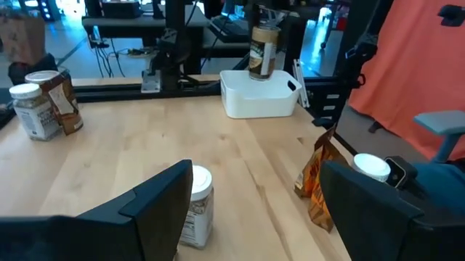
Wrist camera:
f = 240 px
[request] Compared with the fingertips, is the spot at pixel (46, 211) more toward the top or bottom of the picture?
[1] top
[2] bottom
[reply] [2]
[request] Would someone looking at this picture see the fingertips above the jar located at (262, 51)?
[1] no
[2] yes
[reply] [1]
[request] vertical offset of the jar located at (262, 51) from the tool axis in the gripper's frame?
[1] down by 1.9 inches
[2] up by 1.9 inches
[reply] [2]
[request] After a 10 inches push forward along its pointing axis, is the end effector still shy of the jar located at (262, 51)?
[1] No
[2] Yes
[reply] [2]
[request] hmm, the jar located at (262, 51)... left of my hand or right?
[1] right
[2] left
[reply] [1]
